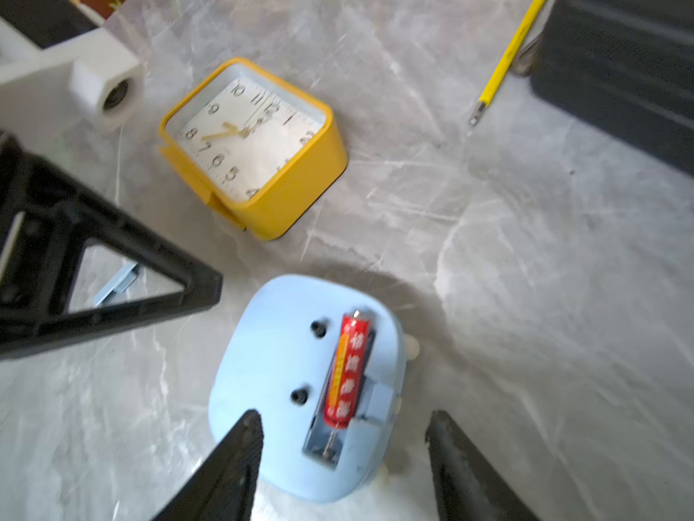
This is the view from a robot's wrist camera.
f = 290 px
Should the arm shift up or down, in the image from its camera, to be aimed at the yellow square clock near [256, 149]? Reply in plain English.
In the wrist camera frame, the gripper points at the yellow square clock near [256, 149] by going up.

the depth at the red battery near [346, 369]? Reply in plain English.
By my estimate, the red battery near [346, 369] is 13.0 cm from the camera.

Looking at this frame, should the TCP go left to align with the yellow square clock near [256, 149]? Answer yes or no.
yes

What's the distance to the yellow square clock near [256, 149] from the camera position? Reply in plain English.
The yellow square clock near [256, 149] is at a depth of 22.7 cm.

